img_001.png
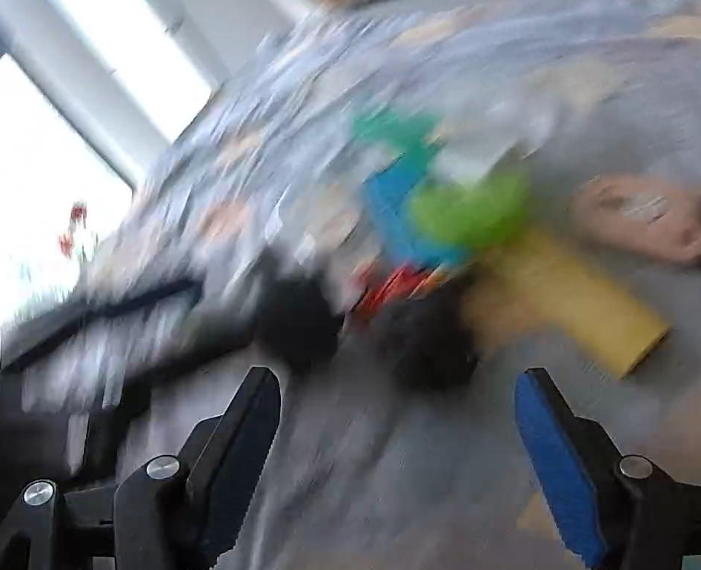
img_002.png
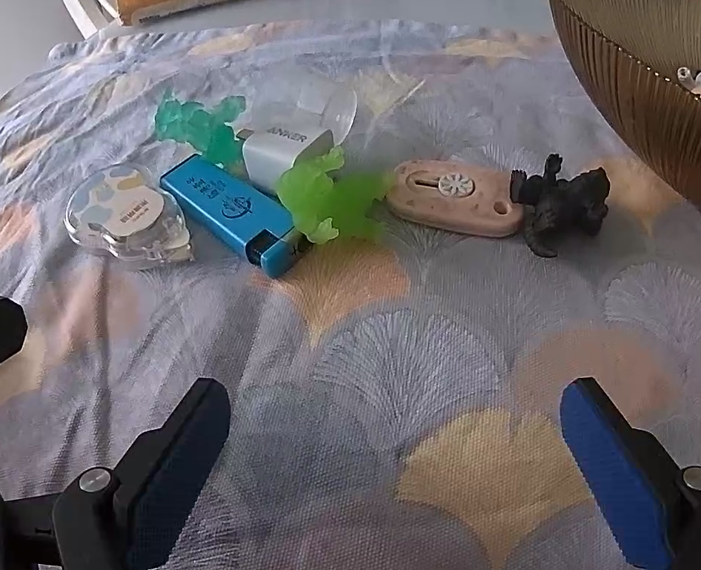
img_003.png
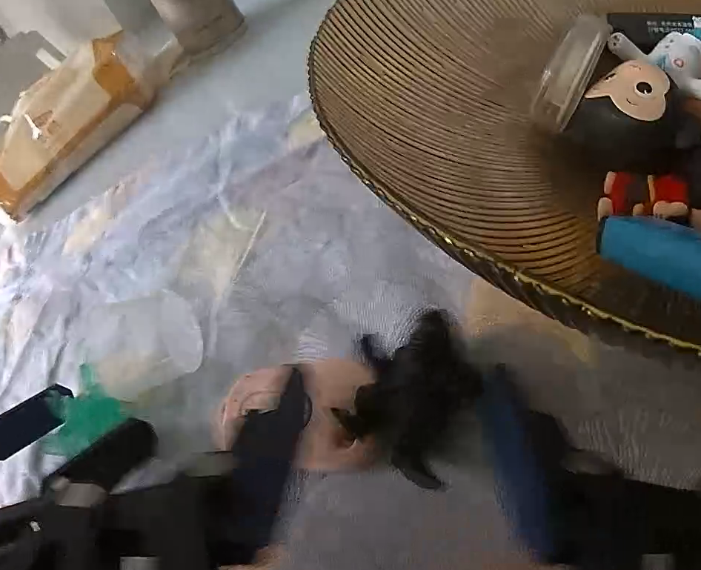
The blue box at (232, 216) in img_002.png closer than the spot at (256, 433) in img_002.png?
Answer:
No.
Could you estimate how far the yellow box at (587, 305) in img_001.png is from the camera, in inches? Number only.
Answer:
5.2
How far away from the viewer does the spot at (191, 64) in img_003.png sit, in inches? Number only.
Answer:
15.5
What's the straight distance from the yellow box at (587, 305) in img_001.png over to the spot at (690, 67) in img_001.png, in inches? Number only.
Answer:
6.3
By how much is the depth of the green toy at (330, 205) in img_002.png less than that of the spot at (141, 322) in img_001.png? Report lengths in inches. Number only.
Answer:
4.3
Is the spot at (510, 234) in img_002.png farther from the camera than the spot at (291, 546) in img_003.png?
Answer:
Yes.
